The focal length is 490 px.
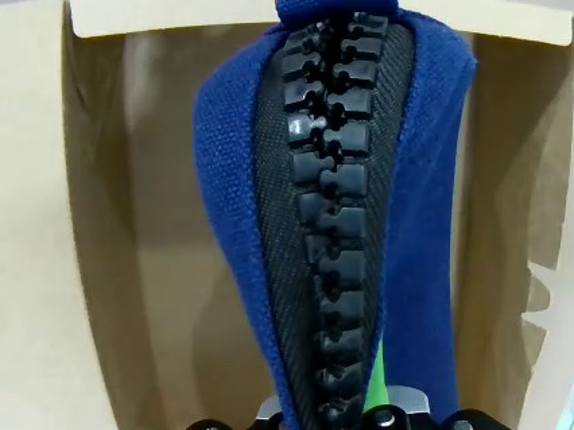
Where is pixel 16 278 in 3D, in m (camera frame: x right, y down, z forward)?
(-0.098, 0.022, 0.157)

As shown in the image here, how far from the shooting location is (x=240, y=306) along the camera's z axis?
0.864 ft

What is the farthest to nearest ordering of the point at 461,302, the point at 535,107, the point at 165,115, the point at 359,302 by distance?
the point at 461,302, the point at 165,115, the point at 535,107, the point at 359,302

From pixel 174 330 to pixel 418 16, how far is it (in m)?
0.212

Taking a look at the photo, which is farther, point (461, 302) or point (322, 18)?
point (461, 302)

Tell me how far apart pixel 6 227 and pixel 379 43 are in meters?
0.135

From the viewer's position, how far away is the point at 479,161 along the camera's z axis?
0.248m

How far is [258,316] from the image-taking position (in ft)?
0.313

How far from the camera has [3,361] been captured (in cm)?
16.5

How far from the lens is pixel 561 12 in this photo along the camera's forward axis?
0.494 feet

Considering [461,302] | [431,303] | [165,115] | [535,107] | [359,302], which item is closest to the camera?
[359,302]

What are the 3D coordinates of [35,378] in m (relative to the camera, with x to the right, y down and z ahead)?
(-0.100, 0.062, 0.168)

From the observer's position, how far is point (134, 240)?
0.797 ft

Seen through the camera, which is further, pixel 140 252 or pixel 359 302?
pixel 140 252

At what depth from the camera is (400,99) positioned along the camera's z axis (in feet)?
0.316

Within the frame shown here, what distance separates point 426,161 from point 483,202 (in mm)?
155

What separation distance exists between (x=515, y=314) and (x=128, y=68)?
8.61 inches

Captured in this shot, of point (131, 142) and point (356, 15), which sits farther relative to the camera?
point (131, 142)

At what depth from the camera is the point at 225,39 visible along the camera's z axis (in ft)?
0.739

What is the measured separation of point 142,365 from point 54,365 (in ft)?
0.238

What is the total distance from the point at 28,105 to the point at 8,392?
113 millimetres

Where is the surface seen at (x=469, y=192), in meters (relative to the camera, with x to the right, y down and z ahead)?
(0.101, -0.013, 0.258)

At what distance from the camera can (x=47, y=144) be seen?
0.481ft
